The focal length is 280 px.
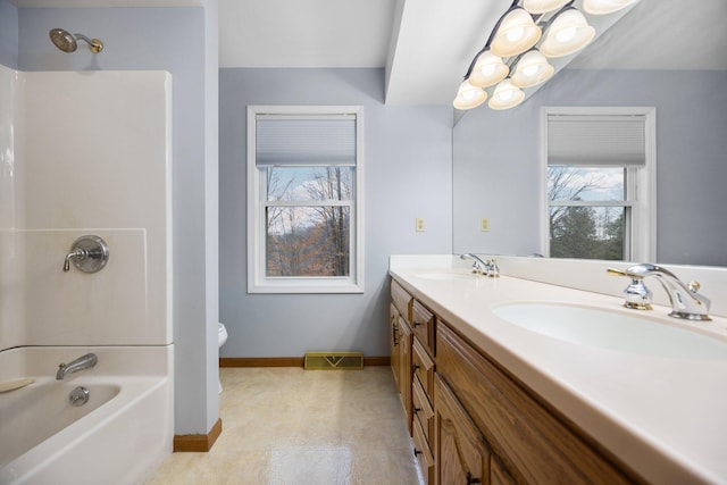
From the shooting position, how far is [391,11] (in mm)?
1797

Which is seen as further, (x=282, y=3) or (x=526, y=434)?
(x=282, y=3)

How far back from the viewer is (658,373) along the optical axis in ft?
1.19

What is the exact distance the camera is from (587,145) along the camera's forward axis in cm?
96

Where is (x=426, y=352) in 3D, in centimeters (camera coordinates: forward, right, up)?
(100, 23, -39)

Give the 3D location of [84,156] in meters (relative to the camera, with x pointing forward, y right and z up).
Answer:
(1.28, -1.27, 0.39)

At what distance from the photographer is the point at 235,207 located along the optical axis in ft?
7.46

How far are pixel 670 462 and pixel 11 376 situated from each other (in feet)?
6.89

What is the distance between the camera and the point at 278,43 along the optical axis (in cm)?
205

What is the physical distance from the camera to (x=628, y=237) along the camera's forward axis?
0.86 m

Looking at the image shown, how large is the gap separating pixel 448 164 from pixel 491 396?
203 cm

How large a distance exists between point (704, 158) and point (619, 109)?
27cm

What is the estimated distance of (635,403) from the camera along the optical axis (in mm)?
288

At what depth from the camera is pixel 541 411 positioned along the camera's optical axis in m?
0.39

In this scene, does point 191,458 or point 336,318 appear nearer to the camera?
point 191,458

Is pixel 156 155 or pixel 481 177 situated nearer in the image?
pixel 156 155

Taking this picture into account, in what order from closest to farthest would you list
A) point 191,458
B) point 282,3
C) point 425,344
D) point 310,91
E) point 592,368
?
point 592,368 → point 425,344 → point 191,458 → point 282,3 → point 310,91

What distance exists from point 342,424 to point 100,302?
1.30m

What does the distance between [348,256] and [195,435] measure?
1501 millimetres

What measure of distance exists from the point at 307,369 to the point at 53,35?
2266mm

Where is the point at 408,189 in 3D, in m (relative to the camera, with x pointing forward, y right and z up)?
(2.27, 0.36, 0.43)

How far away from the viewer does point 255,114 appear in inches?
89.7

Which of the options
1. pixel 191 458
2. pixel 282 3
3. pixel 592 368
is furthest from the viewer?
pixel 282 3
